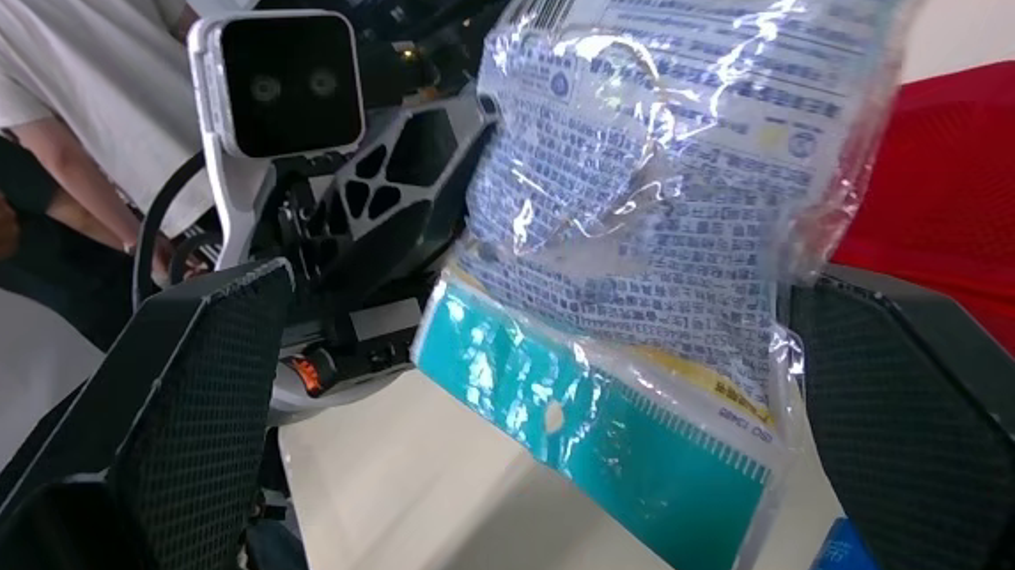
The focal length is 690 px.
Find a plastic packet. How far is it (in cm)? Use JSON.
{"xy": [679, 135], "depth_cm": 9.5}
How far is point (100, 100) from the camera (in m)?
1.12
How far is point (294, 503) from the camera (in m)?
0.48
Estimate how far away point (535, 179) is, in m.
0.12
